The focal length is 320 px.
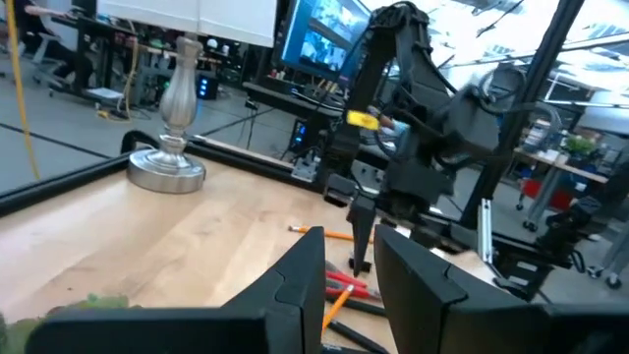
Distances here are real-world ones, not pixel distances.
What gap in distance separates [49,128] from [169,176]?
323.2cm

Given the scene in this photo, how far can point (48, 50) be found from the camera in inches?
144.19

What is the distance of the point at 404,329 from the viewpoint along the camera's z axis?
7.9cm

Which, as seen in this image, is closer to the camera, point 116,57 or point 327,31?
point 327,31

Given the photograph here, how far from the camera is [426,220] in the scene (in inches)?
14.52

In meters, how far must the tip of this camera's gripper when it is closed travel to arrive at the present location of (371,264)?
0.425

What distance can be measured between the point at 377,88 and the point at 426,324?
24.98 inches

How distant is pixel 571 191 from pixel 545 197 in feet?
0.928

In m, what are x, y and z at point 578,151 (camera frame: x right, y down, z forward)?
(3.566, -0.390, 4.297)

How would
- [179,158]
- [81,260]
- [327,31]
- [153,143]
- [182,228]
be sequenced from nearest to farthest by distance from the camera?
[81,260] → [182,228] → [179,158] → [153,143] → [327,31]

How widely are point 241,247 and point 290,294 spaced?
405mm

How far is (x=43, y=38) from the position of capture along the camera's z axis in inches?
142.25

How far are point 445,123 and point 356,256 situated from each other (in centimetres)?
17.8

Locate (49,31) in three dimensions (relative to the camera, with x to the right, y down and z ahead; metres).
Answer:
(-2.981, -1.656, 3.516)

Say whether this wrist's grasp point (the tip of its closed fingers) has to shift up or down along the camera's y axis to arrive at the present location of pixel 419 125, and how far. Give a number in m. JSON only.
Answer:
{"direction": "up", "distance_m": 0.084}

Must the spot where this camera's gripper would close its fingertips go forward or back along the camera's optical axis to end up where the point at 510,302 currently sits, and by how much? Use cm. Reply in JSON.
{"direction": "back", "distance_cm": 5.2}

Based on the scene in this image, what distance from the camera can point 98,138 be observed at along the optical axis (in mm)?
2989

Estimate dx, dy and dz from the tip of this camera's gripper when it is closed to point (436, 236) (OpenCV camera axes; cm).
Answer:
(12.5, 4.4, 24.9)

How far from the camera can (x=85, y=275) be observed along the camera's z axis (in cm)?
31.5

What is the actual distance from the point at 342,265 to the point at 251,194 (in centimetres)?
25.2

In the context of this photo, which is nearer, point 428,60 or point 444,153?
point 444,153

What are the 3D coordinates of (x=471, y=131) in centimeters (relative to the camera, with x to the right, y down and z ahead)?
(16.3, -5.2, 33.5)

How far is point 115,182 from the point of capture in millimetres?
515

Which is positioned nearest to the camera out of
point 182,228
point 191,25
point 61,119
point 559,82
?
point 191,25

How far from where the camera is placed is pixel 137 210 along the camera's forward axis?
456mm

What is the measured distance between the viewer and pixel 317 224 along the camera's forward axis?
23.33 inches

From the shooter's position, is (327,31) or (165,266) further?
(327,31)
